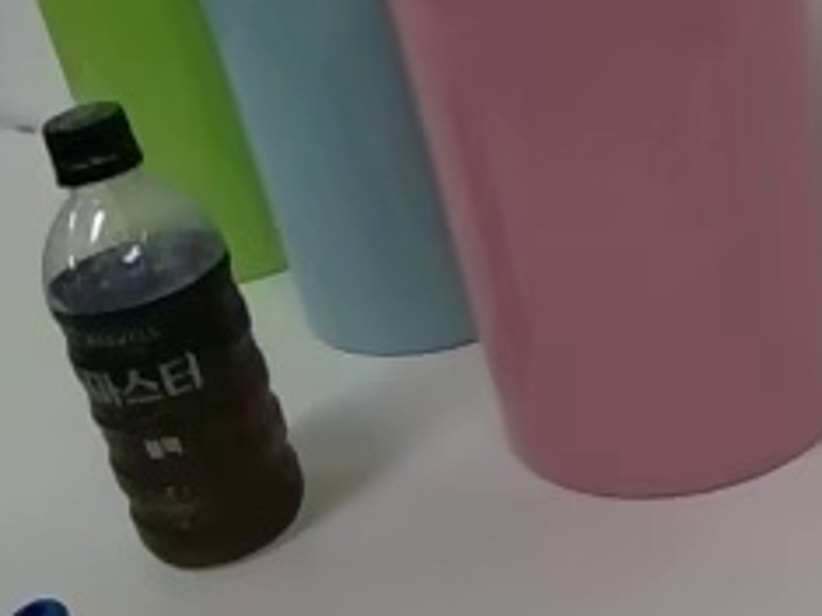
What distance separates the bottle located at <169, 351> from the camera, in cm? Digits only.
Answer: 50.3
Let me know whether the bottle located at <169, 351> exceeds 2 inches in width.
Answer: Yes.
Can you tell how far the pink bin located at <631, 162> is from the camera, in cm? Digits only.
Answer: 47.7
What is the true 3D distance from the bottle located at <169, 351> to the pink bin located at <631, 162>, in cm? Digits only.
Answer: 18.2
